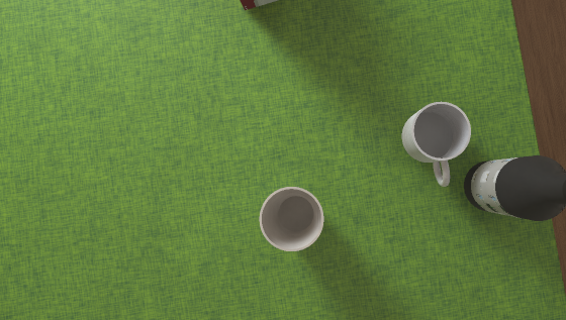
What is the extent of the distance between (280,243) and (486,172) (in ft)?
0.949

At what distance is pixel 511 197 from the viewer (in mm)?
597

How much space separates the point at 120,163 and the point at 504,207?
21.81 inches

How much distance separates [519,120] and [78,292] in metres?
0.712

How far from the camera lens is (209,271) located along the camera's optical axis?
81.7cm

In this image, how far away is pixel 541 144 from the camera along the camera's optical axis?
4.854 ft

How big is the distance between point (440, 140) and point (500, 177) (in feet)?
0.571

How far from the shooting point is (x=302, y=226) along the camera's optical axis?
0.804 m

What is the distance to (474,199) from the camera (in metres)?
0.750

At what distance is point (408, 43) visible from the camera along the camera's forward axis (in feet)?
2.640

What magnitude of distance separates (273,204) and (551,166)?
36.2 centimetres

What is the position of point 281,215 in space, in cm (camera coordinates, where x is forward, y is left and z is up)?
(80.7, 0.2, -8.3)

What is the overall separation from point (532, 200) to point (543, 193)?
0.021 metres

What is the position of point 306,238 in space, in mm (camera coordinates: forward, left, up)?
(734, -33, -108)

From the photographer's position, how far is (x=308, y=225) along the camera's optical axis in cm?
80.3

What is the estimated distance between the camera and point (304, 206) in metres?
0.805

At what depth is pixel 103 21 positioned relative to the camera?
33.22 inches

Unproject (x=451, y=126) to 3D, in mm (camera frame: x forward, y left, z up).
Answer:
(787, -252, 50)
